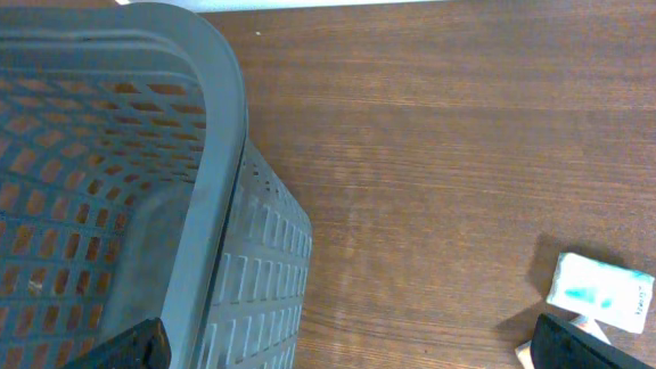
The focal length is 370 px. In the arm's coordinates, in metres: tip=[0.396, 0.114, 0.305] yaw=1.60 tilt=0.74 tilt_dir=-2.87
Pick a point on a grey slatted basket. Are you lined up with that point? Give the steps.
Grey slatted basket: pixel (215, 171)
Spot straight below the gripper: (413, 311)
Gap right in the image ≈ -0.063 m
Gap up in the image ≈ 0.060 m
Image right, in the arm's axes = (cos(yaw), sin(yaw)) = (cos(1.60), sin(1.60)) = (-0.029, 1.000)
Image up, in the arm's axes = (-sin(yaw), cos(yaw)) = (-1.000, -0.029)
Move = gap right × image right + gap up × image up = -0.063 × (-0.029, 1.000) + 0.060 × (-1.000, -0.029) = (-0.058, -0.065) m
New position = tip + move = (0.396, 0.114) + (-0.058, -0.065) = (0.338, 0.049) m
Length of the move = √((-0.058)² + (-0.065)²) = 0.087 m
Lined up (within 0.02 m)? 0.087 ≥ 0.02, so no
